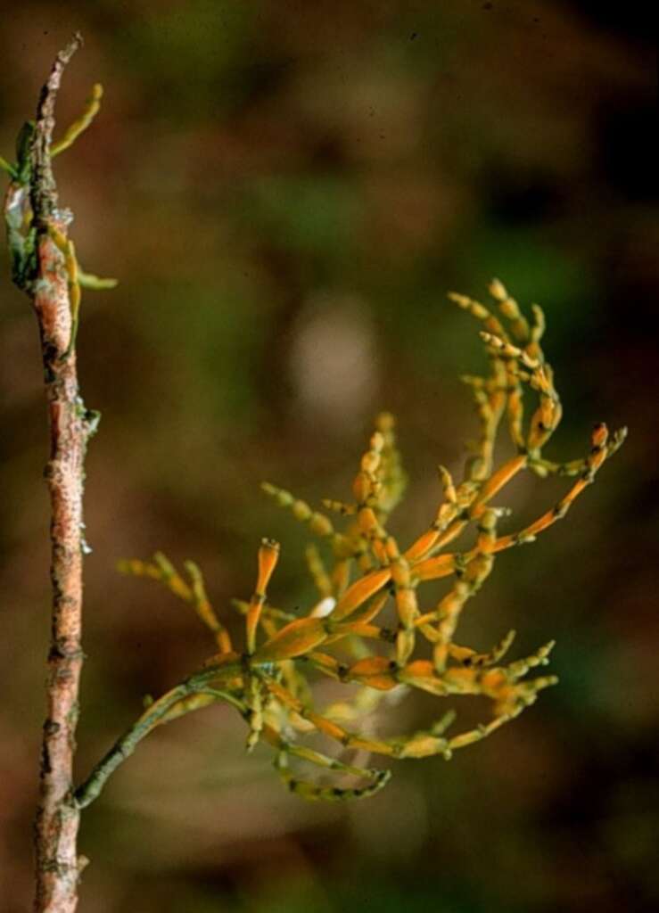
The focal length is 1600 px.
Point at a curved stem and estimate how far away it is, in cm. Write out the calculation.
Position in the image: (152, 719)
Edge pixels: (74, 796), (236, 664)
Apparent size = √((236 - 74)² + (796 - 664)²) = 209 px
True size ≈ 2.4 cm
Depth = focal length × true size / apparent size = 1600 × 2.4 / 209 = 18.4 cm
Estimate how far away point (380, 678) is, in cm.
17.8
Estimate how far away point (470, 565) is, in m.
0.18
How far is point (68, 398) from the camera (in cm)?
17.7
